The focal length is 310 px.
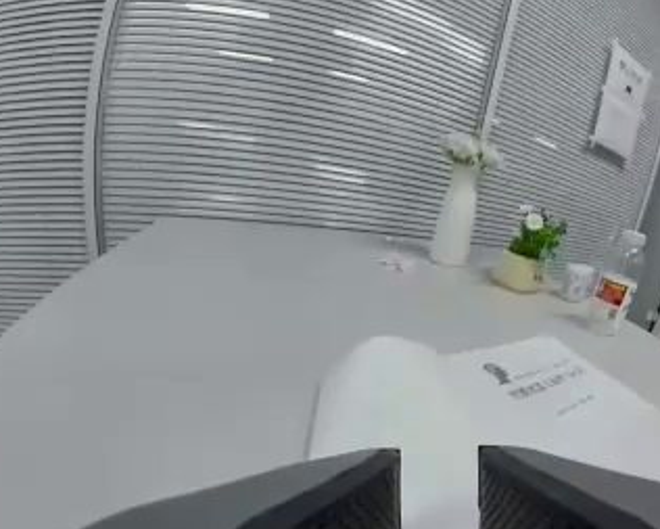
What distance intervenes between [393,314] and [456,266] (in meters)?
0.352

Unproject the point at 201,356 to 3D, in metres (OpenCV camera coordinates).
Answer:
(-0.131, 0.088, 0.317)

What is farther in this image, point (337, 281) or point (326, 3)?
point (326, 3)

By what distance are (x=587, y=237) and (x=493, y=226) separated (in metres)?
0.591

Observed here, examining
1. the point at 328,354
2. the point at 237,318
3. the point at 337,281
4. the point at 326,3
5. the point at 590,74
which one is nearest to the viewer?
the point at 328,354

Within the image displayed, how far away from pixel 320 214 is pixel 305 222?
49 mm

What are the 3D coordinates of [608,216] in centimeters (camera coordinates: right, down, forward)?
(130.7, -26.7, 111.3)

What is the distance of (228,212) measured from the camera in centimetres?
91.7

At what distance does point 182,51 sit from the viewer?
758 millimetres

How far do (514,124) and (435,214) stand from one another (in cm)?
44.2

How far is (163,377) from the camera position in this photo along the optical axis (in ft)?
0.924

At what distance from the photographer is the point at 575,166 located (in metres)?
1.009

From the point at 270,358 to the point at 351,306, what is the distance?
0.533ft

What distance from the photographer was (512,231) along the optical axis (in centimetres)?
106.6

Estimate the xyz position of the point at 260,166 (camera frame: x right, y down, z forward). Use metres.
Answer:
(-0.198, -0.267, 0.888)

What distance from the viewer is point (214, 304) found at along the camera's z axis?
425mm

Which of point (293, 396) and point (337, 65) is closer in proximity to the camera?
point (293, 396)

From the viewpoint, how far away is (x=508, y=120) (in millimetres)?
920

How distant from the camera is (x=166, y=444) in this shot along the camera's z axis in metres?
0.212

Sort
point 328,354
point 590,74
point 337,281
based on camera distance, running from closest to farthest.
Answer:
point 328,354 < point 337,281 < point 590,74

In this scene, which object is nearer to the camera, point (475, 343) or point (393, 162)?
point (475, 343)

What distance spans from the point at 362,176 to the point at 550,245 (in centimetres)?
57.9

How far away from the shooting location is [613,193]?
3.523ft
